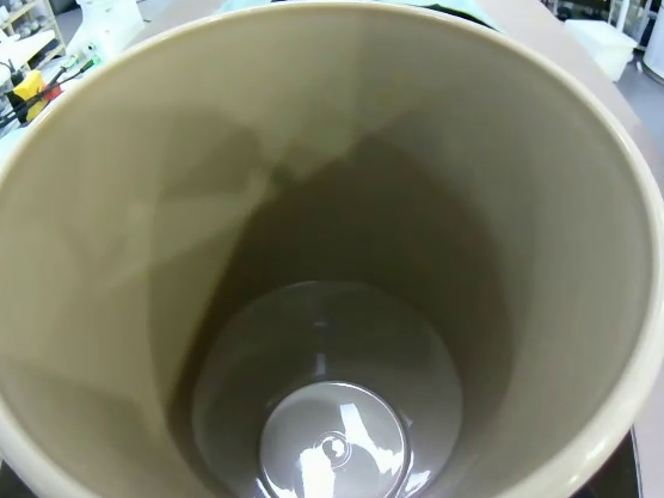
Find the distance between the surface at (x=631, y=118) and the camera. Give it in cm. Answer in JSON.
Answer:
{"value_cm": 32.5}
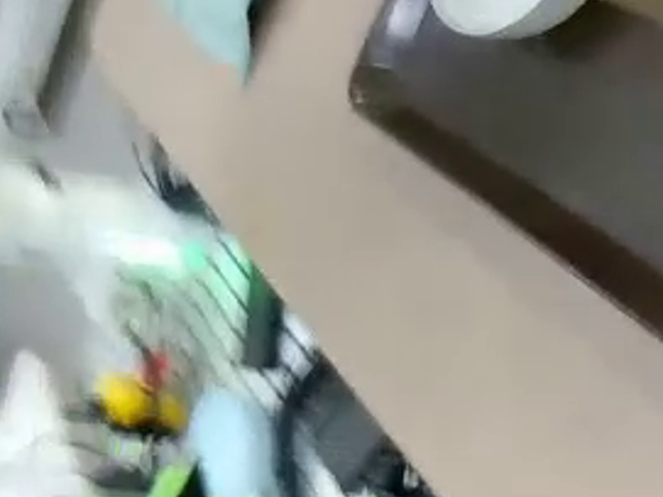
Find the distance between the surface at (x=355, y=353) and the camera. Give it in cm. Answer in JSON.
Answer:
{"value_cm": 56.5}
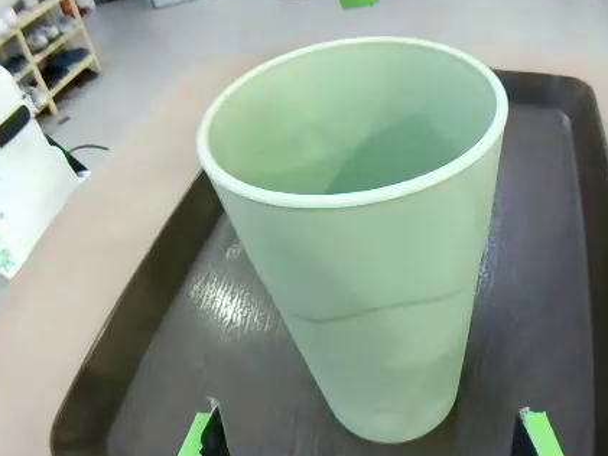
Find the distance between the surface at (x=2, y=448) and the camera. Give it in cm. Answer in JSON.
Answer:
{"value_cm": 27.2}
